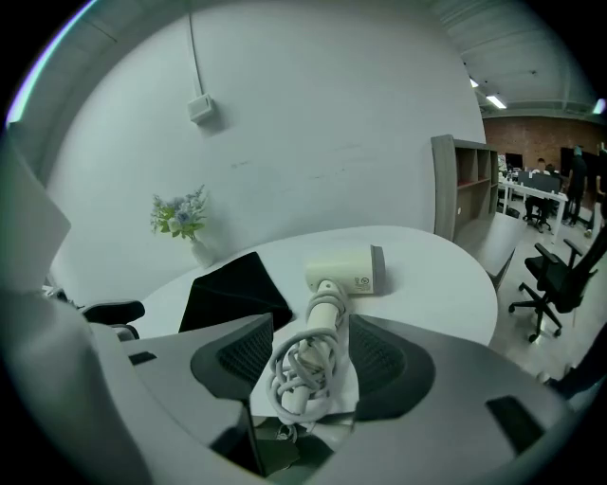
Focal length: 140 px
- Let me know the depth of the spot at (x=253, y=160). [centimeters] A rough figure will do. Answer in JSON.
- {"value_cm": 48}
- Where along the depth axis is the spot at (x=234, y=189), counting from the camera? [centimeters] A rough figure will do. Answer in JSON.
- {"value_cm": 50}
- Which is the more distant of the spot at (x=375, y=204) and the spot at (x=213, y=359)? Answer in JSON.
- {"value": "spot at (x=375, y=204)"}
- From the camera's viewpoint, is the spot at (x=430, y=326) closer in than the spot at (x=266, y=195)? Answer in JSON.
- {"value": true}
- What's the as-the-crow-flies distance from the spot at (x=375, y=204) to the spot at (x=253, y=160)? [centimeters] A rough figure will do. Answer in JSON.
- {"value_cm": 55}
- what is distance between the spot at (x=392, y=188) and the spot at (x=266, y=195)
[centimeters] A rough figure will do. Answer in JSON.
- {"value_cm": 58}
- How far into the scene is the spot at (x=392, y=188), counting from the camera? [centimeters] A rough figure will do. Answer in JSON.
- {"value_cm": 60}
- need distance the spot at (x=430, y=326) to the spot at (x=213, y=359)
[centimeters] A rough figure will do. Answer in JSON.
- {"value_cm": 22}
